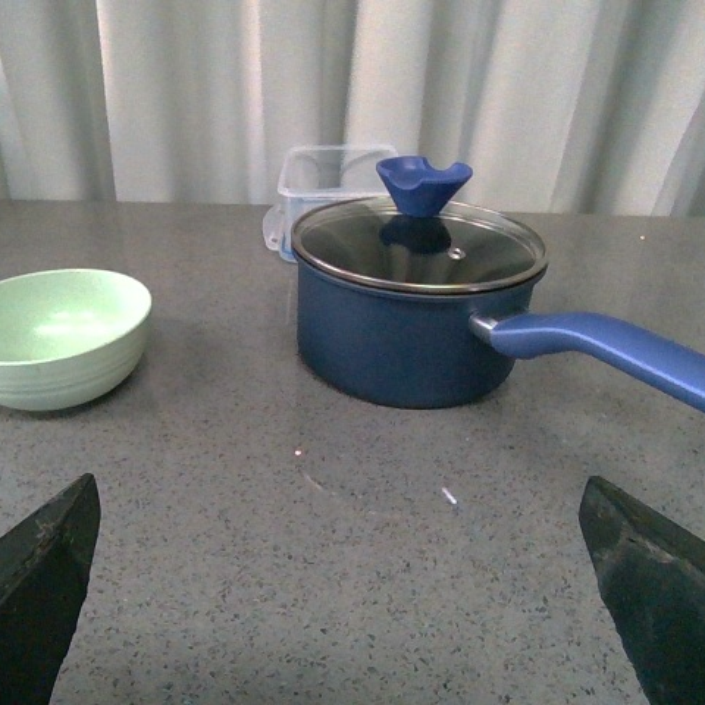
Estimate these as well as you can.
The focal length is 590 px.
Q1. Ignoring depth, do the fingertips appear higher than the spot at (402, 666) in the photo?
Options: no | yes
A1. yes

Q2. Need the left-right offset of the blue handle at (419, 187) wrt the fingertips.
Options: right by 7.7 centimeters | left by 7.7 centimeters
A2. right by 7.7 centimeters

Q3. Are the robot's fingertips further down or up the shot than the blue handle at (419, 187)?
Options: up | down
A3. down

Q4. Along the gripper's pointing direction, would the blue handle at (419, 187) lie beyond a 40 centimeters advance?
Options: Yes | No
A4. No

